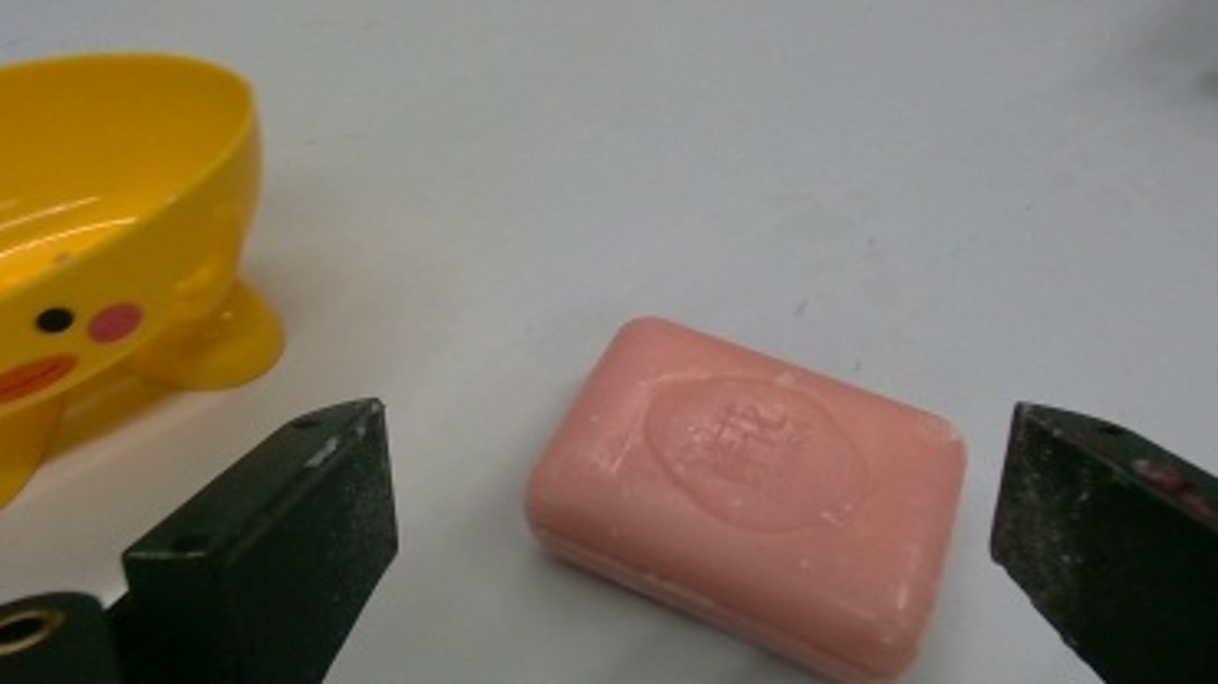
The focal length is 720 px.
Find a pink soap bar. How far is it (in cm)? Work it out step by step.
Position in the image: (745, 485)
Edge pixels: (573, 409), (940, 572)
Size in pixels = √((940 - 573)² + (572 - 409)²) = 402 px
Actual size ≈ 7.4 cm
Distance from the camera = focal length · actual size / size in pixels = 720 · 7.4 / 402 = 13.3 cm
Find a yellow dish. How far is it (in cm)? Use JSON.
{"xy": [90, 149], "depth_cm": 16.4}
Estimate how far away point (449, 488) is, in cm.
16.1
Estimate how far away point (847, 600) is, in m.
0.12
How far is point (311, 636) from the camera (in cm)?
7.3
